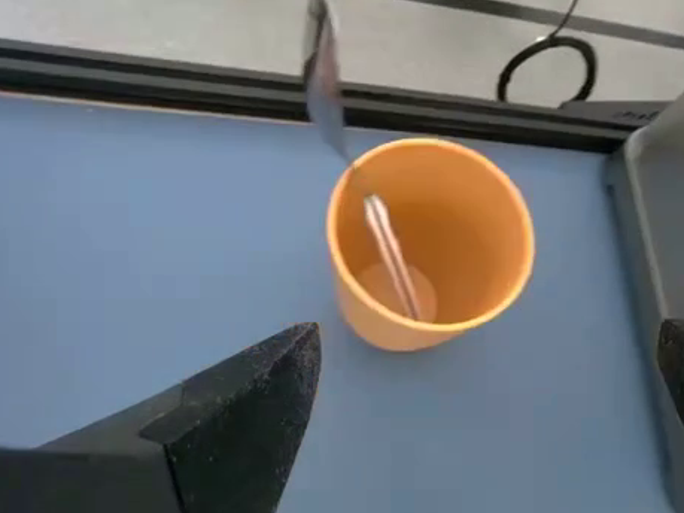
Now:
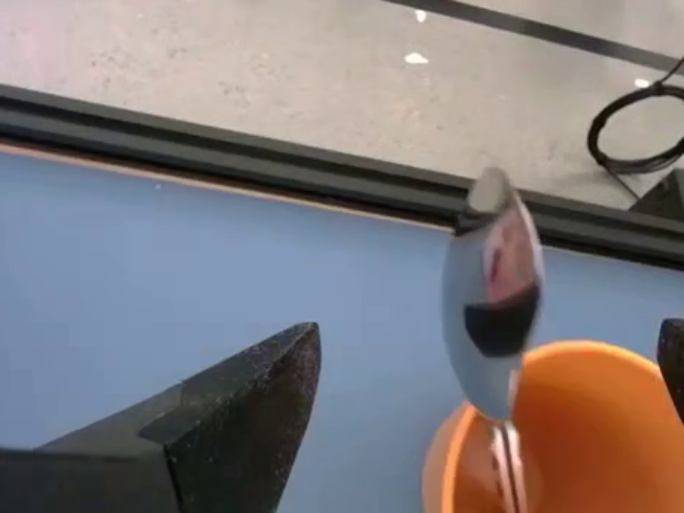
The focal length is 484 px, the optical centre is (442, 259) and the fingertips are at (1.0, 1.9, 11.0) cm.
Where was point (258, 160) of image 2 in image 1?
[184, 81]
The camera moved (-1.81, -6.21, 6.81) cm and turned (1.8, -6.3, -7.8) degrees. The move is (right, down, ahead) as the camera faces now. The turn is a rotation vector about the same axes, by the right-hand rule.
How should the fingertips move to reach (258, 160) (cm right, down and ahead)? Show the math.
In image 1: (184, 81)
Lens distortion: small
With the camera's turn undone = (184, 81) rotated by (-1.8, 6.3, 7.8) degrees = (275, 78)
Parallax in y = 78 − 160 = -82 px
Pixels from centre = 78 − 259 = -181 px
Depth = (focal length × move down − pixels from centre × move ahead) / parallax = (484 × (-6.21) − (-181) × 6.81) / (-82) = (-3005.64 − (-1232.61)) / (-82) = -1773.03 / (-82) = 21.6 cm
Right of the camera = (x − centre x) × depth / focal length = (258 − 442) × 21.6 / 484 = -8.2 cm
Down from the camera = (y − centre y) × depth / focal length = (160 − 259) × 21.6 / 484 = -4.4 cm
From the fingertips = (right, down, depth) − fingertips = (-8.2, -4.4, 21.6) − (1.0, 1.9, 11.0) = (-9.2, -6.3, 10.6) cm
Between the fingers? no
